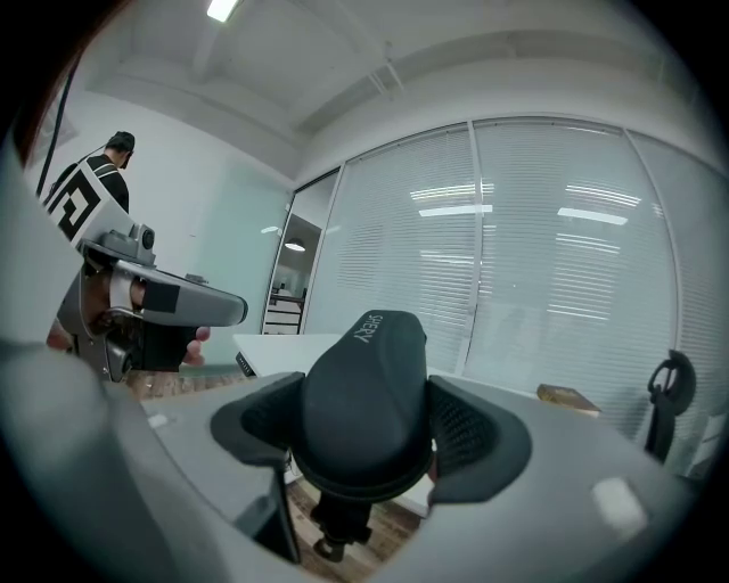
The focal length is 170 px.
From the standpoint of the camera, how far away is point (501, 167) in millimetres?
651

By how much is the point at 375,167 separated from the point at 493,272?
1145 mm

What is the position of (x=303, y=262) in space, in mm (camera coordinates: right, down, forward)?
(-1044, -452, 2736)

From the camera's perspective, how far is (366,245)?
1.087m

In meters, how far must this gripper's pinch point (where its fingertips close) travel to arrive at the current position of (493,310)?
0.745

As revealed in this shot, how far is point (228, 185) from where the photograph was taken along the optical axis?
1.359 metres

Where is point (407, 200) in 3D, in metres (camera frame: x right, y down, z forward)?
(0.250, -0.544, 0.969)

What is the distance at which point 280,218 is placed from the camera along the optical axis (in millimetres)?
1876

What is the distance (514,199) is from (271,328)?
9.028 ft

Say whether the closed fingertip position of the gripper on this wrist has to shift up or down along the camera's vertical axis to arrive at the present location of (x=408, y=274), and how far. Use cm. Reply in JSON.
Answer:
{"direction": "up", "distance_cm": 13.0}

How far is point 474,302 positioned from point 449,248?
286 mm

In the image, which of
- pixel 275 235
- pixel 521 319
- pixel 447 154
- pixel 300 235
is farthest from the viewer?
pixel 300 235

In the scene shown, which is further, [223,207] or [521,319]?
[223,207]

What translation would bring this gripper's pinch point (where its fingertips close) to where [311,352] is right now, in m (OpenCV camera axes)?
(-0.207, 0.192, 0.524)

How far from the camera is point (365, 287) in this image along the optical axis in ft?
3.382

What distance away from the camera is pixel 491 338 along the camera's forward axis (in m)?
0.603

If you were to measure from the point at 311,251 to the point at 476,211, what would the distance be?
249.2 centimetres

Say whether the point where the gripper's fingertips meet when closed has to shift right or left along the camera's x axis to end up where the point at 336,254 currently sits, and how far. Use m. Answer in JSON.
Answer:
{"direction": "left", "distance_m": 0.210}

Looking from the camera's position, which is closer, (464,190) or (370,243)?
(464,190)

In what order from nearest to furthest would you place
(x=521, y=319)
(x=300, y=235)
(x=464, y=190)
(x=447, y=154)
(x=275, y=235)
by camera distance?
(x=521, y=319) < (x=464, y=190) < (x=447, y=154) < (x=275, y=235) < (x=300, y=235)

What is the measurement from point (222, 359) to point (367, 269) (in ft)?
6.028

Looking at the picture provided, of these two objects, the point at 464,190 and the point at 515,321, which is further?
the point at 464,190

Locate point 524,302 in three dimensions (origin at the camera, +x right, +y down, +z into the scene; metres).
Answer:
(0.640, 0.051, 0.549)

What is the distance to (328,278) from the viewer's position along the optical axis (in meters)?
1.226

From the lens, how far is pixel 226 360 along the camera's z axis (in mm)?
1489

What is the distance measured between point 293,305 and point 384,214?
198.8 cm

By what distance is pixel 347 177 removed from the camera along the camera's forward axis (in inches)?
53.18
